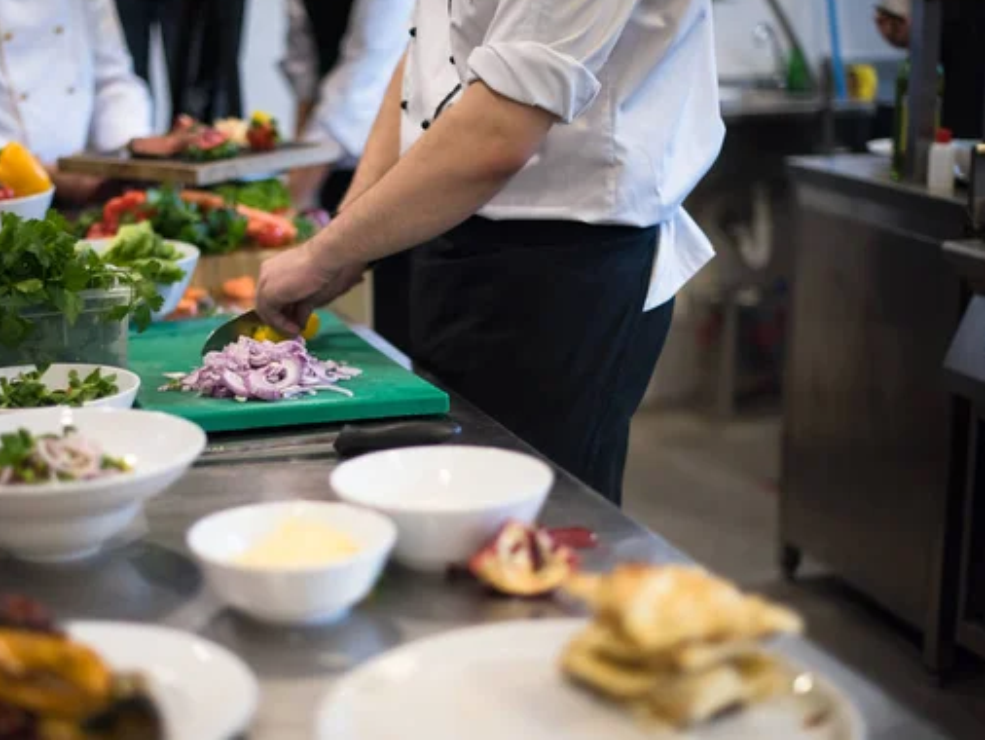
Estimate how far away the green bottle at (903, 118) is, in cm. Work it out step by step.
Edges: (907, 59), (899, 177)
Physical size ≈ 28.1 cm
Apparent size = √((907 - 899)² + (177 - 59)²) = 118 px
Focal length ≈ 1430 px
Distance from the camera = focal length × physical size / apparent size = 1430 × 28.1 / 118 = 340.5 cm
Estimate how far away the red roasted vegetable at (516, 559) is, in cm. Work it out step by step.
Edges: (490, 541), (560, 587)
Physical size ≈ 6.7 cm
Apparent size = √((560 - 490)² + (587 - 541)²) = 84 px
Distance from the camera = focal length × physical size / apparent size = 1430 × 6.7 / 84 = 114.1 cm
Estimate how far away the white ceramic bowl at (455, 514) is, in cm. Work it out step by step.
Edges: (328, 484), (554, 473)
Physical size ≈ 19.7 cm
Apparent size = √((554 - 328)² + (484 - 473)²) = 226 px
Distance from the camera = focal length × physical size / apparent size = 1430 × 19.7 / 226 = 124.7 cm
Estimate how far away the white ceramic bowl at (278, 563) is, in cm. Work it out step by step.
Edges: (185, 541), (396, 541)
Physical size ≈ 16.0 cm
Apparent size = 396 - 185 = 211 px
Distance from the camera = focal length × physical size / apparent size = 1430 × 16.0 / 211 = 108.4 cm
